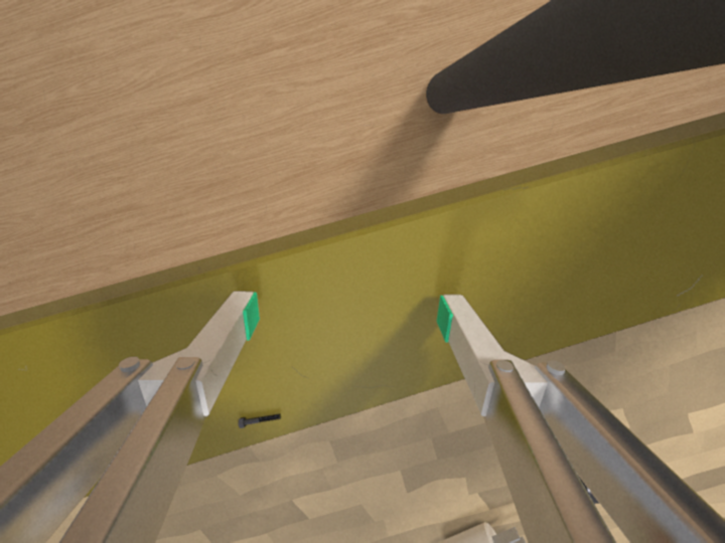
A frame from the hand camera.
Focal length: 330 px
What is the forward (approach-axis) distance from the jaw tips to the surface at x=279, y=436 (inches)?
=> Still 0.2 in.
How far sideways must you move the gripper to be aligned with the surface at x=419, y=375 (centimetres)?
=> For the surface at x=419, y=375: 3.5 cm right.
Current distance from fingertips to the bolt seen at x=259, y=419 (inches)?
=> Close to 3.3 in.
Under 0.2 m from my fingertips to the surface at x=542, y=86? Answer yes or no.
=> no
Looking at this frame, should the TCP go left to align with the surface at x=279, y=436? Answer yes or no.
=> yes
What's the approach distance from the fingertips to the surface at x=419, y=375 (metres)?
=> 0.008 m from the fingertips.
